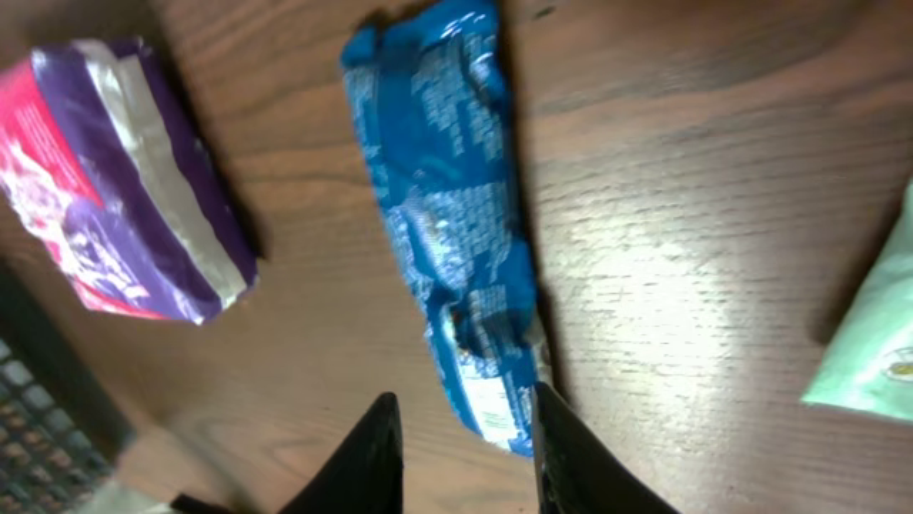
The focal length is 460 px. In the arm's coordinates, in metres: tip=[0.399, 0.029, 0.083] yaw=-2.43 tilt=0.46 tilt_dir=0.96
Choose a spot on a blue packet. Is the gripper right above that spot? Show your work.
Blue packet: pixel (450, 214)
Going straight down, the gripper lands at: (568, 229)
Error right in the picture: about -0.035 m
Error up in the picture: about 0.010 m
Picture right, in the arm's axes = (cos(yaw), sin(yaw)) = (cos(-2.43), sin(-2.43)) = (-0.757, -0.653)
Picture up, in the arm's axes = (-sin(yaw), cos(yaw)) = (0.653, -0.757)
Move = error right * picture right + error up * picture up = -0.035 * (-0.757, -0.653) + 0.010 * (0.653, -0.757) = (0.033, 0.015) m
New position = tip + move = (0.399, 0.029) + (0.033, 0.015) = (0.432, 0.044) m
Distance to move = sqrt(0.033^2 + 0.015^2) = 0.036 m
Lined up (within 0.02 m)? 0.036 >= 0.02, so no
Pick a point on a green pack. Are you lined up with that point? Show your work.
Green pack: pixel (870, 356)
Going straight down, the gripper lands at: (568, 229)
Error right in the picture: about 0.095 m
Error up in the picture: about -0.017 m
Picture right, in the arm's axes = (cos(yaw), sin(yaw)) = (cos(-2.43), sin(-2.43)) = (-0.757, -0.653)
Picture up, in the arm's axes = (-sin(yaw), cos(yaw)) = (0.653, -0.757)
Move = error right * picture right + error up * picture up = 0.095 * (-0.757, -0.653) + (-0.017) * (0.653, -0.757) = (-0.083, -0.049) m
New position = tip + move = (0.399, 0.029) + (-0.083, -0.049) = (0.316, -0.020) m
Distance to move = sqrt((-0.083)^2 + (-0.049)^2) = 0.096 m
Lined up (within 0.02 m)? 0.096 >= 0.02, so no
